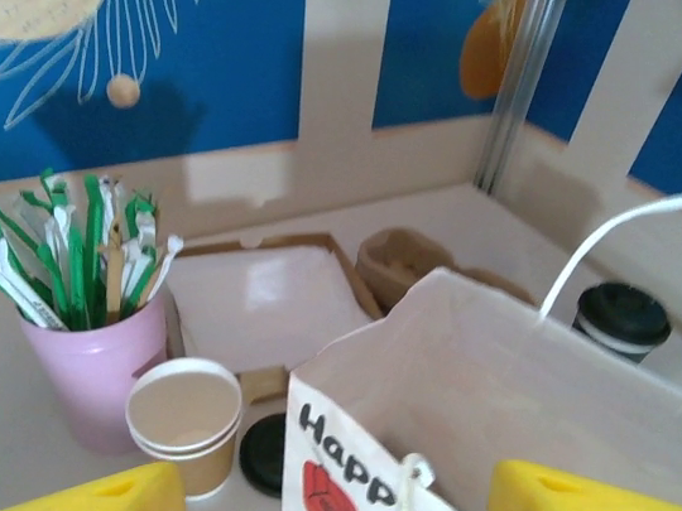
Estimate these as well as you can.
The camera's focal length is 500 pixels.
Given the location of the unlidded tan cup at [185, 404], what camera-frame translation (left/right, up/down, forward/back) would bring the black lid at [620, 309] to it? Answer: left 40.3 cm, down 7.2 cm, back 10.3 cm
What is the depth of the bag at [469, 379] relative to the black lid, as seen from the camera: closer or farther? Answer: closer
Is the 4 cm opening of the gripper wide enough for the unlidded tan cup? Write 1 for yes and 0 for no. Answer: 0
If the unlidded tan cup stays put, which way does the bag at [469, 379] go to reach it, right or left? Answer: left
